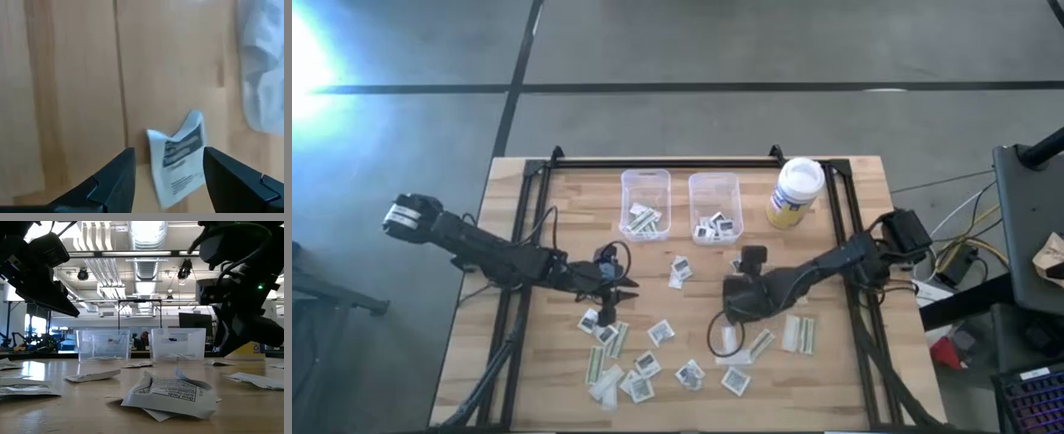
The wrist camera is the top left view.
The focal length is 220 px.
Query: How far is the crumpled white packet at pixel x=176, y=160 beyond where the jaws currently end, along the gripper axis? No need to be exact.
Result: ~3 centimeters
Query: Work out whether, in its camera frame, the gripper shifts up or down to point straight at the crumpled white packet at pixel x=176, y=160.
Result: Down
